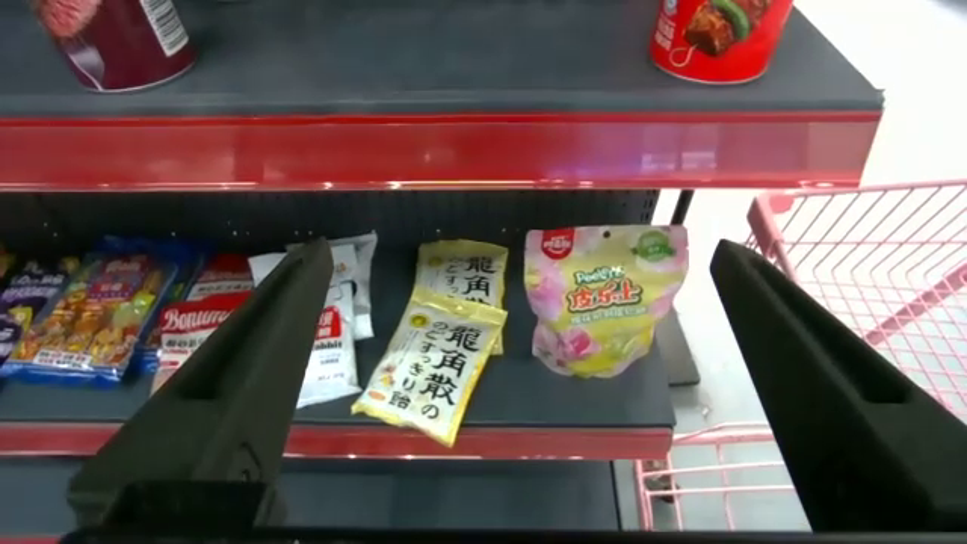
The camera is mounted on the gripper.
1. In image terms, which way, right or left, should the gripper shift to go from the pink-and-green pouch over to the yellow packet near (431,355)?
left
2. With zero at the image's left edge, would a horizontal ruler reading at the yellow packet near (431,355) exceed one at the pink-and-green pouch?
no
